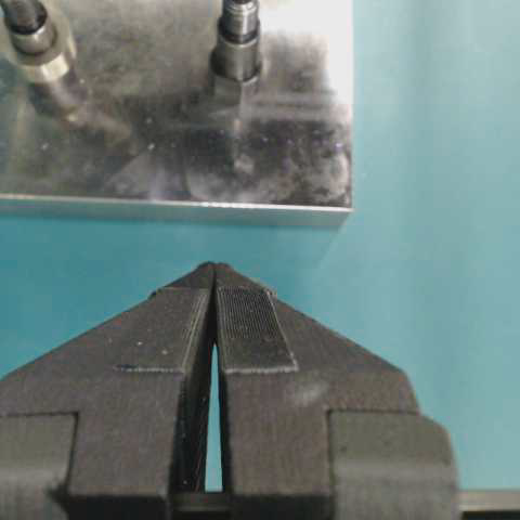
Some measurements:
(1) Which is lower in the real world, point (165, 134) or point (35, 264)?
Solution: point (35, 264)
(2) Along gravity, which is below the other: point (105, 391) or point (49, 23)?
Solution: point (49, 23)
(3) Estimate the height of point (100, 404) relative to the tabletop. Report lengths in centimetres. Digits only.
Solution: 18.1
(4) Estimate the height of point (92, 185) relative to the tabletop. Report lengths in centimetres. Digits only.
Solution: 2.1
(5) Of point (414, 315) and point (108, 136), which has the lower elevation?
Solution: point (414, 315)
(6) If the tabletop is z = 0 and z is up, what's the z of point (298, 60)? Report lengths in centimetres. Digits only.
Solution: 2.0
